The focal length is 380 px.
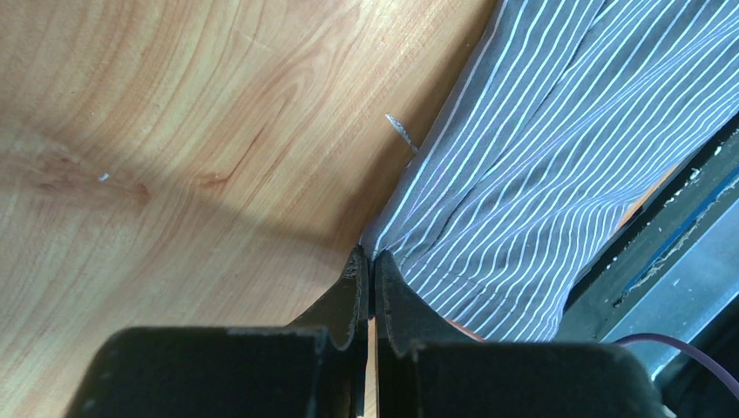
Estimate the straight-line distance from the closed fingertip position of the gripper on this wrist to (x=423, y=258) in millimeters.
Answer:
25

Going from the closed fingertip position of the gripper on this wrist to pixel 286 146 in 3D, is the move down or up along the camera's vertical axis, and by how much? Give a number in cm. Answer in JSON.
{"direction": "up", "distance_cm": 3.8}

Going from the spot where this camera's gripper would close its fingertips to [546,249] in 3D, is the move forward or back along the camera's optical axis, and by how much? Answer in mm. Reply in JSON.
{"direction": "forward", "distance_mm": 46}

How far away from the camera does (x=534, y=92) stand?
14.7 centimetres

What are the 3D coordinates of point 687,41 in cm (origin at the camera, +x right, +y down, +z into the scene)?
(14.2, -7.8, 17.0)

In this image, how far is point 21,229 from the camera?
9.4cm

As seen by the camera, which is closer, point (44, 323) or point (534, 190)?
point (44, 323)

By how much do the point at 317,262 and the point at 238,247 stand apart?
0.03 m

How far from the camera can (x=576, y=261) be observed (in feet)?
0.69

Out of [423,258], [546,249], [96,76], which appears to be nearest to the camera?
[96,76]

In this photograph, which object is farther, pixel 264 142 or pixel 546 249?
pixel 546 249

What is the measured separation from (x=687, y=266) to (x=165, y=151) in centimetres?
49.6

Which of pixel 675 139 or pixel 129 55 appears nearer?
pixel 129 55

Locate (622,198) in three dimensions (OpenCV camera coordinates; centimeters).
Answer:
(14.1, -0.8, 21.3)

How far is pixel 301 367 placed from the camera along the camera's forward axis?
32mm

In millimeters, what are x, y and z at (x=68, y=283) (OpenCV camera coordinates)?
(-88, 20, 107)

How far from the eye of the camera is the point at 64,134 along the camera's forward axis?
3.49 inches

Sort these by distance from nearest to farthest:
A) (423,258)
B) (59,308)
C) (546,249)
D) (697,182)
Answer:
1. (59,308)
2. (423,258)
3. (546,249)
4. (697,182)

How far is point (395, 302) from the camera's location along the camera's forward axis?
3.60 inches

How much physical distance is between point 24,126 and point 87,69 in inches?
0.76

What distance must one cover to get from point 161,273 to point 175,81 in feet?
0.20

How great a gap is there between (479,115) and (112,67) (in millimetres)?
113

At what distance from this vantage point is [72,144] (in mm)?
90

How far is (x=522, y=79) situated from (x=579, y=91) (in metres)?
0.04

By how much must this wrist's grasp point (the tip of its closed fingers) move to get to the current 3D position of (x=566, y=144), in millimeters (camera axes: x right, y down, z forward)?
(88, -48, 20)

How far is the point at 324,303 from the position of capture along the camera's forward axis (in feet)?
0.30

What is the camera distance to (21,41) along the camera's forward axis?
77mm
